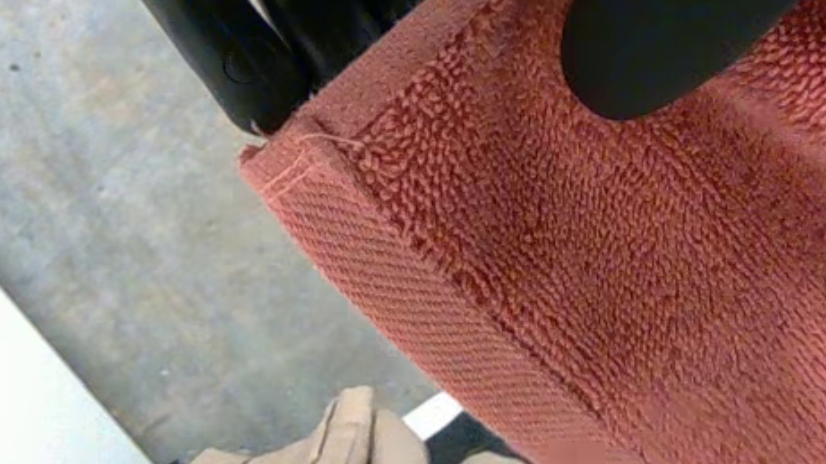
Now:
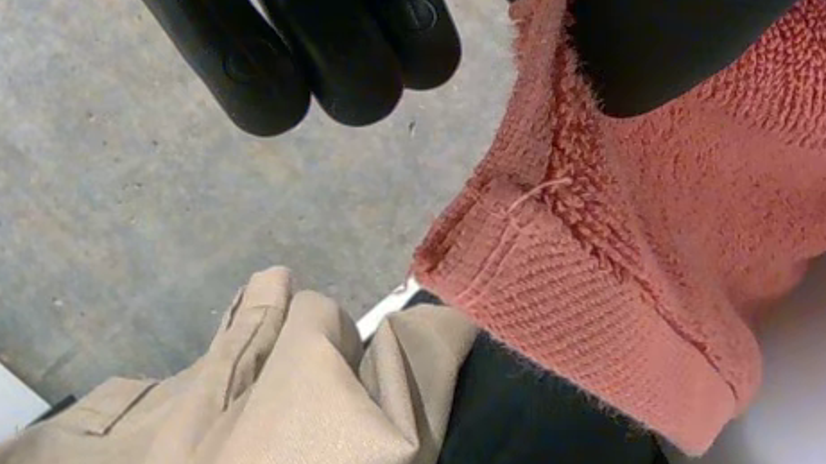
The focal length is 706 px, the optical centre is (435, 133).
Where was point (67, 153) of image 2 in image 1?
[189, 252]
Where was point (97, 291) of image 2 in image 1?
[197, 366]
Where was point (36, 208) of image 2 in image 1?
[158, 294]
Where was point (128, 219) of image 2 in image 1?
[230, 310]
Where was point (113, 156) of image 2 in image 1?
[225, 258]
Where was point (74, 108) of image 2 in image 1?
[200, 217]
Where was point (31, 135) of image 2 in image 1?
[162, 235]
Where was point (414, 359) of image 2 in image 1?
out of view
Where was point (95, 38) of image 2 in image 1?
[225, 162]
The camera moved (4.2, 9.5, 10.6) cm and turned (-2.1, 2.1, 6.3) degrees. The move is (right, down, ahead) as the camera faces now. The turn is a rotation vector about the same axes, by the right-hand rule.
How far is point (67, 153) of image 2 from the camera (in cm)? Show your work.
Match in image 1: (189, 252)
Lens distortion: small
Without the rotation = (189, 252) rotated by (2.1, -2.1, -6.3) degrees = (175, 255)
Parallax in x = 175 - 67 = 108 px
Pixels from centre = 175 - 435 = -260 px
Depth = (focal length * move right - pixels from centre * move ahead) / parallax = (706 * 4.2 - (-260) * 10.6) / 108 = (2965.2 - (-2756)) / 108 = 5721.2 / 108 = 53.0 cm
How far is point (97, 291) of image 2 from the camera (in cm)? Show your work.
Match in image 1: (197, 366)
Lens distortion: small
Without the rotation = (197, 366) rotated by (2.1, -2.1, -6.3) degrees = (197, 366)
Parallax in x = 197 - 97 = 100 px
Pixels from centre = 197 - 435 = -238 px
Depth = (focal length * move right - pixels from centre * move ahead) / parallax = (706 * 4.2 - (-238) * 10.6) / 100 = (2965.2 - (-2522.8)) / 100 = 5488 / 100 = 54.9 cm
